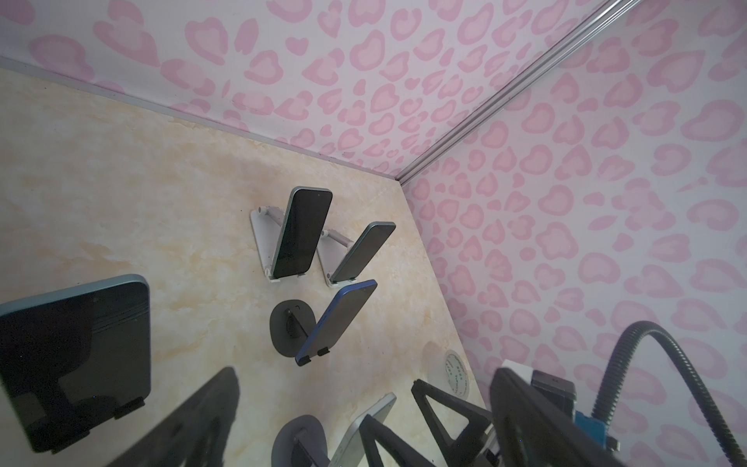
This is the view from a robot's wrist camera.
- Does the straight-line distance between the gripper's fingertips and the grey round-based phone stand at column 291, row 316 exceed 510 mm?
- no
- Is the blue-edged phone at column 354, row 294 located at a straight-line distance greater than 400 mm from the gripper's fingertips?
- no
